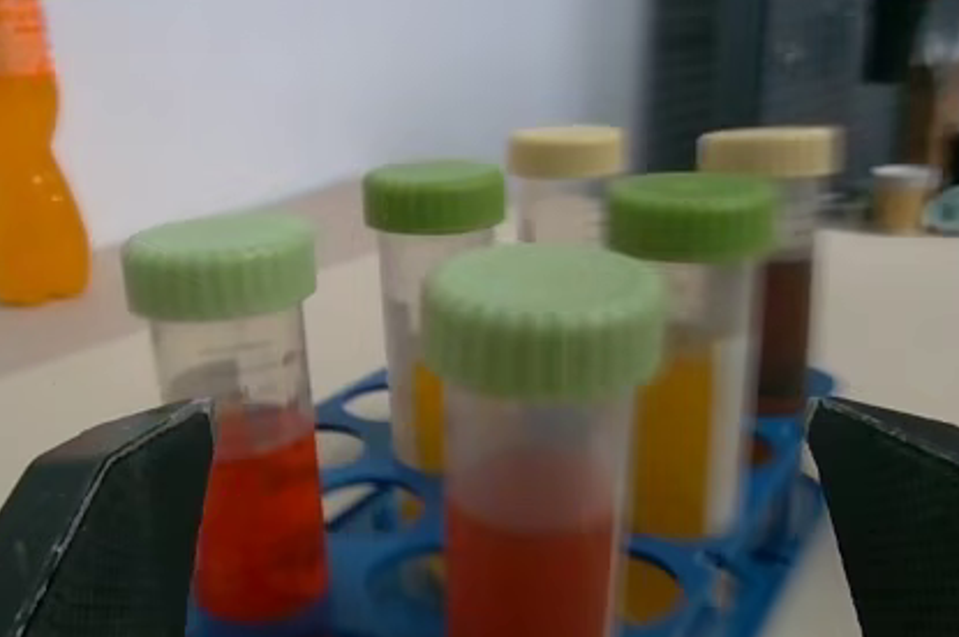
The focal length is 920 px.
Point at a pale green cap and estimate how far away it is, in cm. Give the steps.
Location: (541, 324)
Opposite edges: (424, 323), (664, 323)
Apparent size = 664 - 424 = 240 px
Physical size ≈ 3.4 cm
Distance = focal length × physical size / apparent size = 920 × 3.4 / 240 = 13.0 cm
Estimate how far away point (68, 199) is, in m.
0.560
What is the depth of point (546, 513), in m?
0.135
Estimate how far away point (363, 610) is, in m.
0.181
